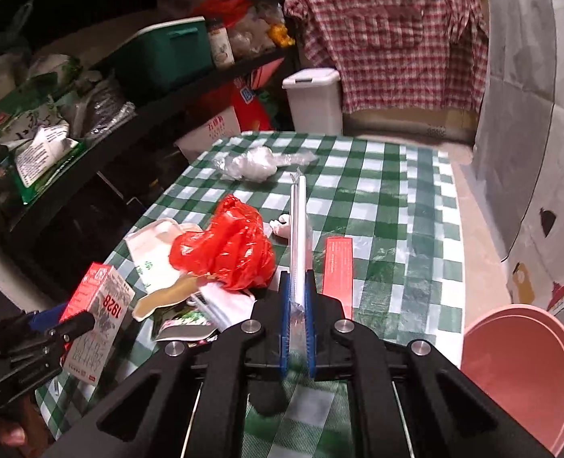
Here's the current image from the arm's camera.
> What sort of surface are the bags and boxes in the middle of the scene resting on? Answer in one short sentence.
They are resting on a table with a checked covering.
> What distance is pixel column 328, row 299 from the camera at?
9.7cm.
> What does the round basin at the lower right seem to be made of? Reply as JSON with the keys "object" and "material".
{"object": "basin", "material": "plastic"}
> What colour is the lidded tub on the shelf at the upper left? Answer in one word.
Green
